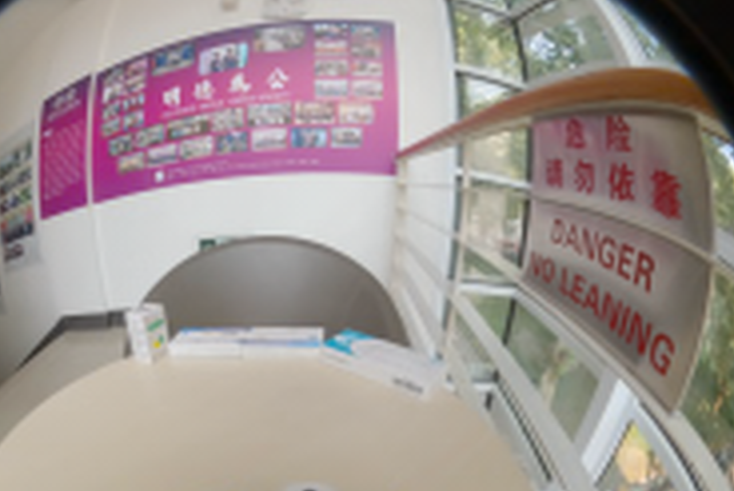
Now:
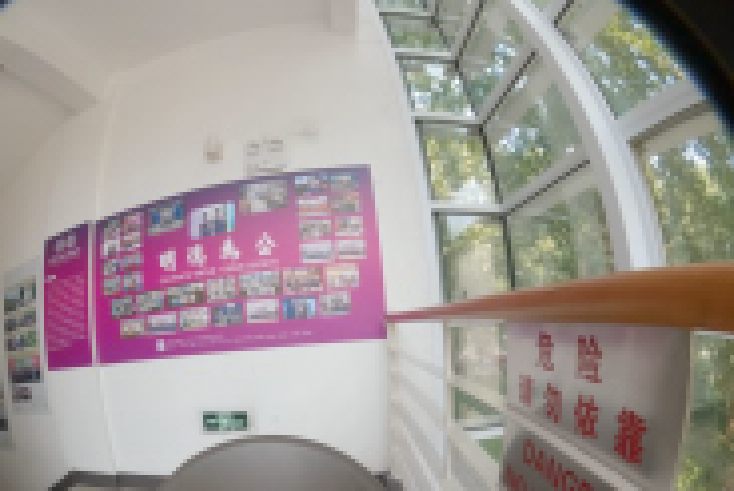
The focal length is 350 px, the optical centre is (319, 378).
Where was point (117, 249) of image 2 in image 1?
[119, 93]
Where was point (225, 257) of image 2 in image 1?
[234, 90]
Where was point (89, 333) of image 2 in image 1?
[85, 175]
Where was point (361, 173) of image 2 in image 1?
[384, 28]
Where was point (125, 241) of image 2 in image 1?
[128, 85]
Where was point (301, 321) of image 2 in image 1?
[309, 149]
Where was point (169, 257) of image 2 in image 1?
[174, 93]
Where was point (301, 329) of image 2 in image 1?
[308, 157]
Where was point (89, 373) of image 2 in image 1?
[84, 213]
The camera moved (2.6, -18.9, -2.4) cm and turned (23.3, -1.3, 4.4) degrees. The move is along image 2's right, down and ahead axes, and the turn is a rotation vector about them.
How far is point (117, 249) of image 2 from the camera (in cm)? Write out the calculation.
Match in image 1: (119, 93)
Lens distortion: too large to triangulate
Depth by eye ≈ 220.1 cm
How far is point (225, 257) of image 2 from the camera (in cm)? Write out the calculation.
Match in image 1: (234, 90)
Lens distortion: too large to triangulate
Depth by eye ≈ 217.6 cm
